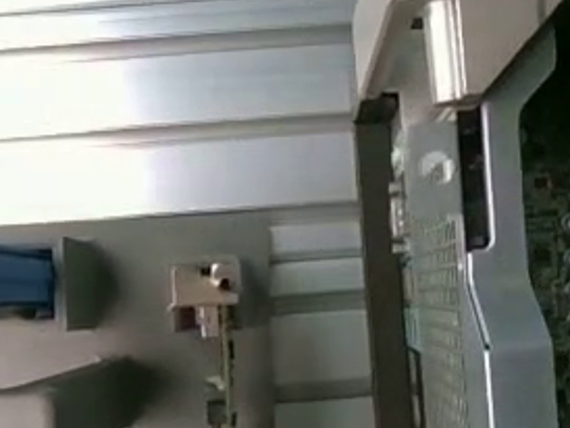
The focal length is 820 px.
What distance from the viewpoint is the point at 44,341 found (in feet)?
1.18

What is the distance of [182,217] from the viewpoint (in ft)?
1.21

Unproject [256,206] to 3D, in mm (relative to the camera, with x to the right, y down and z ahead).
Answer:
(-12, -3, 370)

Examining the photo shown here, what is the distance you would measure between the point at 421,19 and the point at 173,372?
19.7 cm

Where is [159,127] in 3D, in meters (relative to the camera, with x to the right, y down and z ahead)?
(-0.056, -0.037, 0.375)

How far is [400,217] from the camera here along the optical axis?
33.2 centimetres

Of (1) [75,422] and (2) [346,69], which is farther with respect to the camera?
(2) [346,69]

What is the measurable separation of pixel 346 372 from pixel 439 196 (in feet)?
0.54

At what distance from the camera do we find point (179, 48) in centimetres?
37.8

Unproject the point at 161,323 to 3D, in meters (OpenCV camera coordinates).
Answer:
(-0.055, 0.049, 0.363)

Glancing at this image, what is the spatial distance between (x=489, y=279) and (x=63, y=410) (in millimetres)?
123

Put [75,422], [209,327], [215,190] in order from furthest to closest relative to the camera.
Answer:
[215,190]
[209,327]
[75,422]

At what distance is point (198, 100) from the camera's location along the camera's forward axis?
0.38 m

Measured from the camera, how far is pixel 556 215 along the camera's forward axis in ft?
1.14

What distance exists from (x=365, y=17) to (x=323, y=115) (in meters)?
0.10

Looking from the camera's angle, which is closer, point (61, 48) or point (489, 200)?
point (489, 200)

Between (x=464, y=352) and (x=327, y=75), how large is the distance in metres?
0.18

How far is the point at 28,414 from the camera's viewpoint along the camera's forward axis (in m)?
0.22

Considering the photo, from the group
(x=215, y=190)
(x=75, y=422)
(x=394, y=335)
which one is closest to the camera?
(x=75, y=422)

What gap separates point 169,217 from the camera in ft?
1.22

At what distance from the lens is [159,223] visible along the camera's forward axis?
1.206 feet

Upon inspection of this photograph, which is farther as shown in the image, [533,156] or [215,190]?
[215,190]

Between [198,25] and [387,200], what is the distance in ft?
0.38
